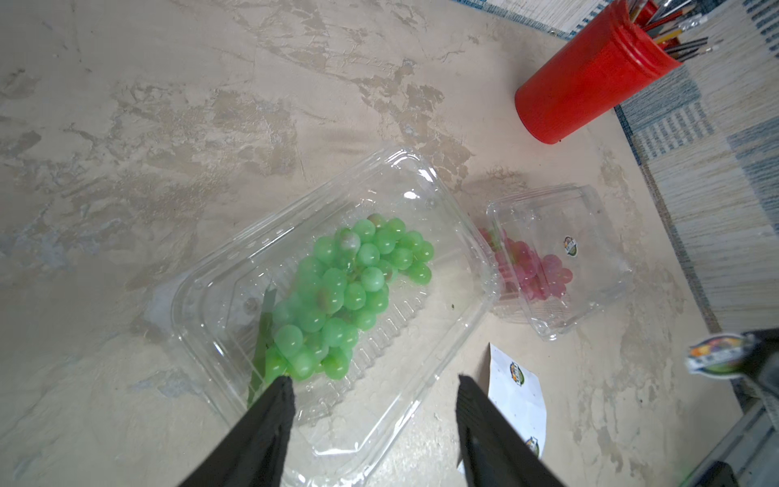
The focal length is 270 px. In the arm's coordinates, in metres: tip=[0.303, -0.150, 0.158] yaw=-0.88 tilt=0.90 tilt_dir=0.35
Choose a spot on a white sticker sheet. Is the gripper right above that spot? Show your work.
White sticker sheet: pixel (516, 392)
Where the gripper would land: (318, 369)
Offset right in the image ~ 0.217 m
Offset up in the image ~ -0.030 m
Image right, in the arm's axes = (cos(yaw), sin(yaw)) = (cos(-0.88), sin(-0.88)) = (0.637, -0.771)
Image up, in the arm's axes = (-sin(yaw), cos(yaw)) = (0.771, 0.637)
Move = offset right * image right + offset up * image up = 0.217 * (0.637, -0.771) + (-0.030) * (0.771, 0.637) = (0.115, -0.186) m
Target = tip + move = (0.303, -0.150) + (0.115, -0.186) = (0.418, -0.336) m
Distance to move = sqrt(0.115**2 + (-0.186)**2) = 0.219 m
Lined up (within 0.02 m)? 0.219 >= 0.02, so no
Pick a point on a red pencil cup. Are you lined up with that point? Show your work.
Red pencil cup: pixel (585, 84)
Where the gripper would land: (318, 369)
Offset right in the image ~ 0.314 m
Offset up in the image ~ 0.311 m
Image right, in the arm's axes = (cos(yaw), sin(yaw)) = (cos(-0.88), sin(-0.88)) = (0.637, -0.771)
Image up, in the arm's axes = (-sin(yaw), cos(yaw)) = (0.771, 0.637)
Move = offset right * image right + offset up * image up = 0.314 * (0.637, -0.771) + 0.311 * (0.771, 0.637) = (0.440, -0.044) m
Target = tip + move = (0.303, -0.150) + (0.440, -0.044) = (0.743, -0.194) m
Distance to move = sqrt(0.440**2 + (-0.044)**2) = 0.442 m
Lined up (within 0.02 m)? 0.442 >= 0.02, so no
